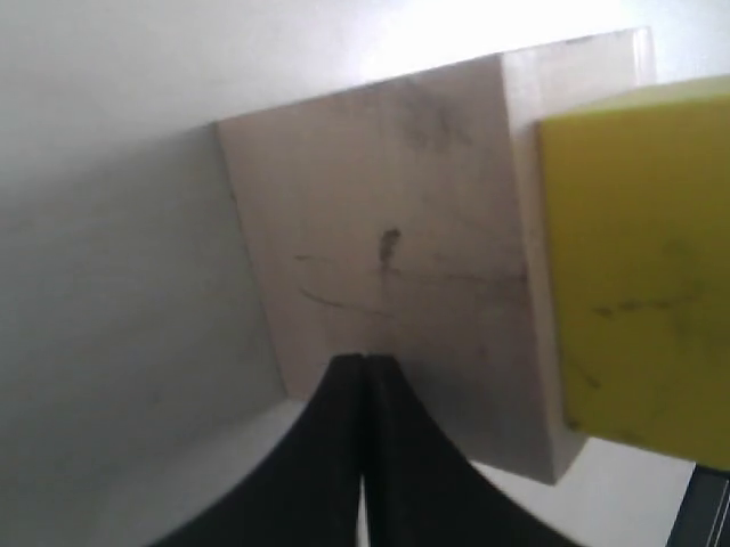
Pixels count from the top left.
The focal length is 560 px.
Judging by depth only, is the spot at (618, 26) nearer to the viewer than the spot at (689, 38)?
yes
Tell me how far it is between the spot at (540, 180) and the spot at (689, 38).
Just about 0.488 m.
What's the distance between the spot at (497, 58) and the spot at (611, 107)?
I'd say 0.020 m.
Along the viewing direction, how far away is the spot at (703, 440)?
Depth: 0.091 m.
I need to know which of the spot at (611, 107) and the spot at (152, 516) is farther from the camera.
That would be the spot at (152, 516).
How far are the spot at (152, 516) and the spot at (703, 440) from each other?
Just about 0.115 m.
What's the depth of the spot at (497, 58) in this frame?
0.086 m, roughly.
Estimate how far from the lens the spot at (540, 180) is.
0.095 m, roughly.
